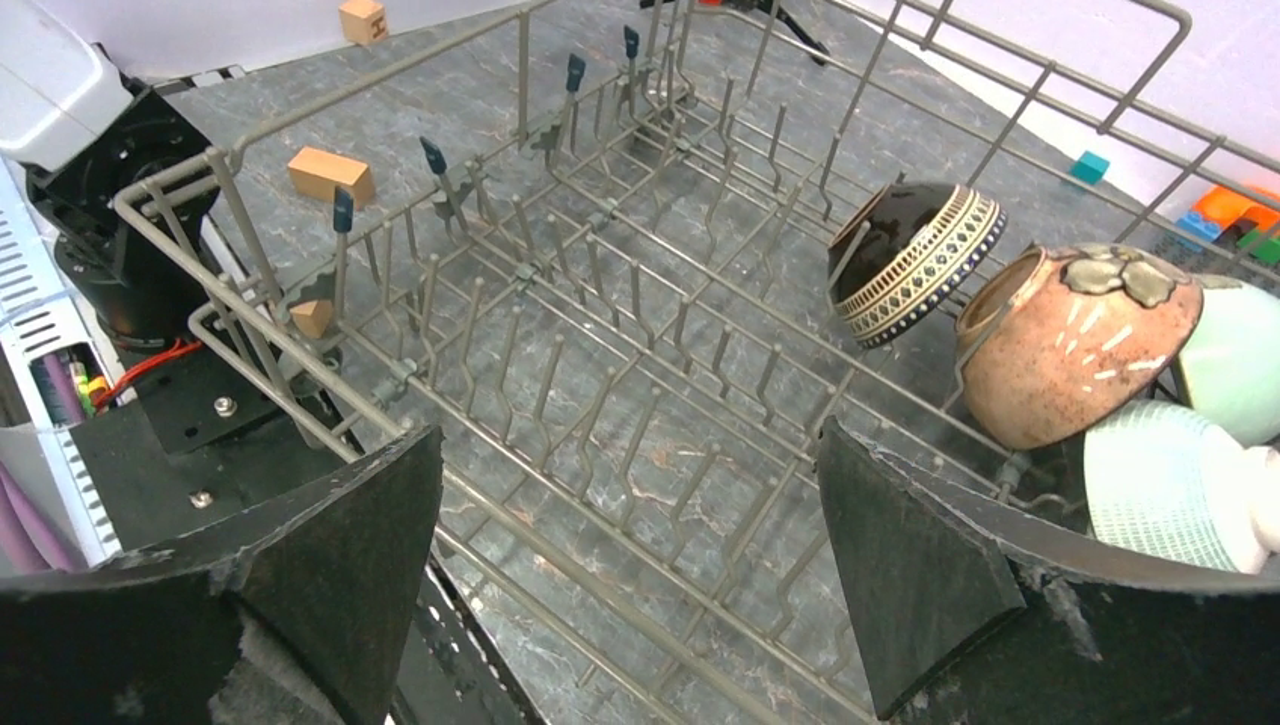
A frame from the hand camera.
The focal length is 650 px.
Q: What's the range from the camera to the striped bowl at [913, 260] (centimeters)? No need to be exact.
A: Relative to the camera, the striped bowl at [913, 260] sits at a depth of 35 cm.
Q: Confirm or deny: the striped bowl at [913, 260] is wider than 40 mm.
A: Yes
